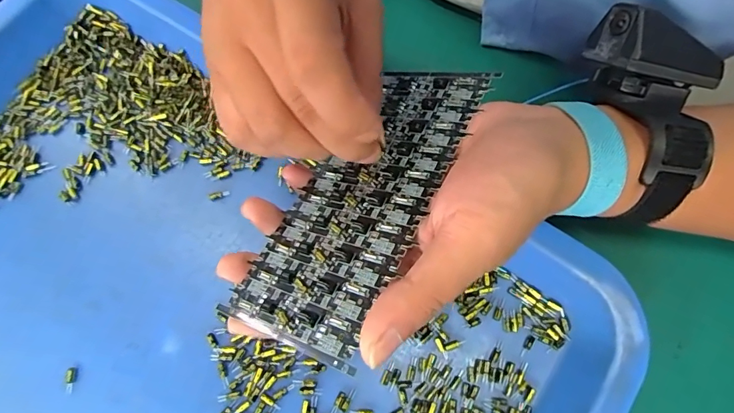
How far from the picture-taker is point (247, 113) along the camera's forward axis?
0.19 m

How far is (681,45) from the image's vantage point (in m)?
0.22

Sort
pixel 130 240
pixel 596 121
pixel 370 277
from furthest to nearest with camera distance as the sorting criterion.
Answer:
pixel 130 240
pixel 596 121
pixel 370 277

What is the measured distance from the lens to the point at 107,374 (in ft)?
0.83

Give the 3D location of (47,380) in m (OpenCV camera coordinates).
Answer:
(-0.179, 0.098, 0.253)

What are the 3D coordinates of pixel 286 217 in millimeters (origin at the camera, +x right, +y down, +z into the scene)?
(-42, 6, 236)

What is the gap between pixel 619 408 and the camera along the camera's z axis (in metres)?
0.23

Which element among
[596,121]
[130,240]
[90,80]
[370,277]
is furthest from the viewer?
[90,80]

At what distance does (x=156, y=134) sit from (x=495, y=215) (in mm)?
229

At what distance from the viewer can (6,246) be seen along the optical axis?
27.8 cm

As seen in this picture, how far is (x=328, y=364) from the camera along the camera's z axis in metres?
0.26

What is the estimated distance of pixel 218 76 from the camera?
19.1 centimetres

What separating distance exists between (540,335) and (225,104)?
21.5 cm

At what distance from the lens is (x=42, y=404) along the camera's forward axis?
25.0 cm

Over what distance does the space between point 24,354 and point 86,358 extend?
0.121ft

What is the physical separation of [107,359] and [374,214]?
0.581 ft

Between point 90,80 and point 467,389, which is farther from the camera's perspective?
point 90,80

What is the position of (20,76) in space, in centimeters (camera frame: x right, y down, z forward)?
(-22.9, -8.6, 29.9)

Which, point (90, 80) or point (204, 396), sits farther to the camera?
point (90, 80)

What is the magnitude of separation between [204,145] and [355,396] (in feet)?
0.60

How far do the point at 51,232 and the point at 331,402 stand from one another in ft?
0.65

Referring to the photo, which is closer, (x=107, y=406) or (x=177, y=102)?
(x=107, y=406)

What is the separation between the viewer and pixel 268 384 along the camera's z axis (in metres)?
0.25
